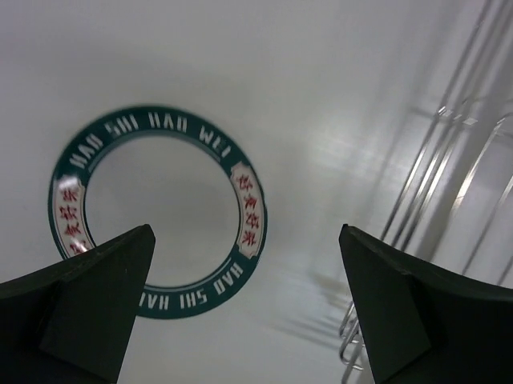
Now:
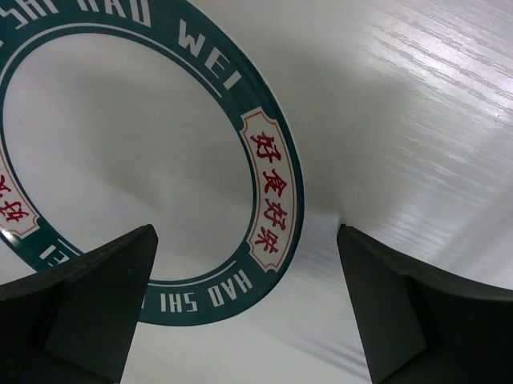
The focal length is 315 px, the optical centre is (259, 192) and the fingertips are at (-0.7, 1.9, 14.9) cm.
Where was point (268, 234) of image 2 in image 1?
[249, 234]
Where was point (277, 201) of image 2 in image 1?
[253, 211]
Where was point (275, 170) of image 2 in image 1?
[250, 194]
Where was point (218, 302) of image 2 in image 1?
[221, 290]
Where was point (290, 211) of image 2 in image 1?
[260, 215]
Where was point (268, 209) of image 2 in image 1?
[248, 219]
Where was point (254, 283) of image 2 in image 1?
[244, 268]
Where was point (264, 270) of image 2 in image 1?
[249, 257]
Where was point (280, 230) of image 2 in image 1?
[255, 229]
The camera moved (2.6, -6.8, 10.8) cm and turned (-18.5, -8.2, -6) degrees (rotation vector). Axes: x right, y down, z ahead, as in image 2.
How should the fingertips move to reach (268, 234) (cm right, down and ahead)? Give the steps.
Match in image 1: (249, 234)
Lens distortion: small
Corrected for the turn = (249, 234) rotated by (18.5, 8.2, 6) degrees = (296, 132)
Parallax in y = 132 - 234 = -102 px
Pixels from centre = 132 - 192 = -60 px
Depth = (focal length * move down - pixels from centre * move ahead) / parallax = (315 * (-6.8) - (-60) * 10.8) / (-102) = (-2142 - (-648)) / (-102) = -1494 / (-102) = 14.6 cm
Right of the camera = (x - centre x) * depth / focal length = (268 - 259) * 14.6 / 315 = 0.4 cm
Down from the camera = (y - centre y) * depth / focal length = (234 - 192) * 14.6 / 315 = 1.9 cm
Offset = (right, down, depth) - fingertips = (0.4, 1.9, 14.6) - (-0.7, 1.9, 14.9) = (1.1, 0.0, -0.3) cm
Would closing now pinch that exact spot? yes
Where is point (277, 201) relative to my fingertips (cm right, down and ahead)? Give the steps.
Match in image 1: (253, 211)
Lens distortion: small
Corrected for the turn = (253, 211) rotated by (18.5, 8.2, 6) degrees = (303, 109)
Parallax in y = 109 - 201 = -92 px
Pixels from centre = 109 - 192 = -83 px
Depth = (focal length * move down - pixels from centre * move ahead) / parallax = (315 * (-6.8) - (-83) * 10.8) / (-92) = (-2142 - (-896.4)) / (-92) = -1245.6 / (-92) = 13.5 cm
Right of the camera = (x - centre x) * depth / focal length = (277 - 259) * 13.5 / 315 = 0.8 cm
Down from the camera = (y - centre y) * depth / focal length = (201 - 192) * 13.5 / 315 = 0.4 cm
Offset = (right, down, depth) - fingertips = (0.8, 0.4, 13.5) - (-0.7, 1.9, 14.9) = (1.5, -1.5, -1.4) cm
Would closing now pinch that exact spot? no
